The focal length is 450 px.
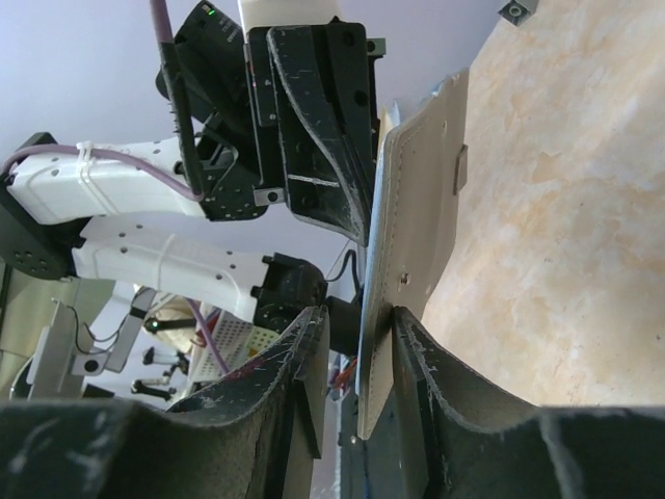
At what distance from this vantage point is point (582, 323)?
10.19 inches

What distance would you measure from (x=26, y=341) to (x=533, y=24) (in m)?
4.89

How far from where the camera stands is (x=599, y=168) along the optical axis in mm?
297

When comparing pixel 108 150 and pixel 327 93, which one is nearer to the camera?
pixel 327 93

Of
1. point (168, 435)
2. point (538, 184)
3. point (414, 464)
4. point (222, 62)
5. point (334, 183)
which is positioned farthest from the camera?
point (538, 184)

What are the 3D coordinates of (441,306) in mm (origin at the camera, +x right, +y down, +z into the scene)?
(107, 56, 433)

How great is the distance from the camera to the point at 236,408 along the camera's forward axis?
2.71 inches

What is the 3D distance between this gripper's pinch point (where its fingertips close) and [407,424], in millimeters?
58

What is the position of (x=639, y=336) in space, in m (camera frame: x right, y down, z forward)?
(0.161, 0.045, 0.220)

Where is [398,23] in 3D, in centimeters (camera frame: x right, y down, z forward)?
(9.6, -32.6, 64.2)

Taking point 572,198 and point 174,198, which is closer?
point 572,198

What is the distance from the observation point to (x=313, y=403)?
10.2 centimetres

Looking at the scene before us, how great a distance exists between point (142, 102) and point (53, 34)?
5.51 inches

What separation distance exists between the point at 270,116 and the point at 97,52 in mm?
576

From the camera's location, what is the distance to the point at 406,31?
64.7 centimetres

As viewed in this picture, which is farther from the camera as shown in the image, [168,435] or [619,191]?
[619,191]

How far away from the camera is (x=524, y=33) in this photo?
499mm

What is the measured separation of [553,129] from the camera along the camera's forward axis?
0.37 meters

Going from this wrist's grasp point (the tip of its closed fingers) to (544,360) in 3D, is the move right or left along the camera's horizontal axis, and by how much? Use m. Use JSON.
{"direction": "right", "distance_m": 0.128}

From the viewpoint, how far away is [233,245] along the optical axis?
0.87 meters

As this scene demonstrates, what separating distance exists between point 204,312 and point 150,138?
1.229 ft

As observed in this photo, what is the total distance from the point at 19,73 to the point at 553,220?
30.46 inches

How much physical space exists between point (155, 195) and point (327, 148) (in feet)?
0.78

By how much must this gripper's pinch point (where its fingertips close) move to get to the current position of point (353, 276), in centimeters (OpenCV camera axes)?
(2.7, 2.2, 58.2)

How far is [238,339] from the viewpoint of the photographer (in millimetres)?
978

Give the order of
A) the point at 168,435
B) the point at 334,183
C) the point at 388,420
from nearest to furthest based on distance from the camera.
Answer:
the point at 168,435, the point at 334,183, the point at 388,420

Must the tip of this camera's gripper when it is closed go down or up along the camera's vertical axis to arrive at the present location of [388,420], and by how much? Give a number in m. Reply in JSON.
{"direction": "down", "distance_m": 0.141}
